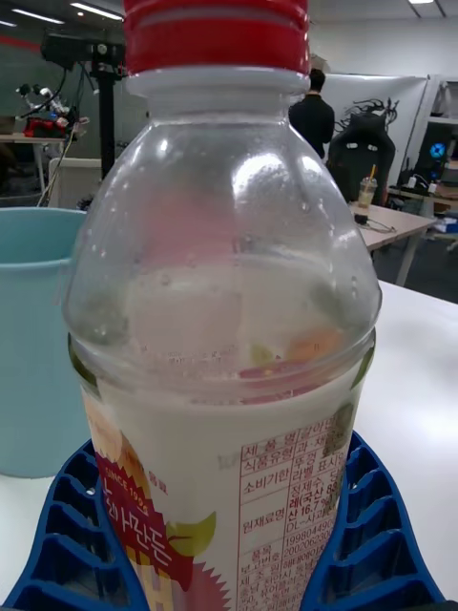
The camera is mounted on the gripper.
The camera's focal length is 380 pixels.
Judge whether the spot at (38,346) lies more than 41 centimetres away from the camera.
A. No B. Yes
A

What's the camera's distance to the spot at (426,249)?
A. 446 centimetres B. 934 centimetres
A

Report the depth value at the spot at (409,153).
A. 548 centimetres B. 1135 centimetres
A

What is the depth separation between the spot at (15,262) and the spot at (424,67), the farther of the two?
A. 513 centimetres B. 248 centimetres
A

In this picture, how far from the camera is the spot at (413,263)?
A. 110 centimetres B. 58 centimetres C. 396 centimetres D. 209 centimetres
C

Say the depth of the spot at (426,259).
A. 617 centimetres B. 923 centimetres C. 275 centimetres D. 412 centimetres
D

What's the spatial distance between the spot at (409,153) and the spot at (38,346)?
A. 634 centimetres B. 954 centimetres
A

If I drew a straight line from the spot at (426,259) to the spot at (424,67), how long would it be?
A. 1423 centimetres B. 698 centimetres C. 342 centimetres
C

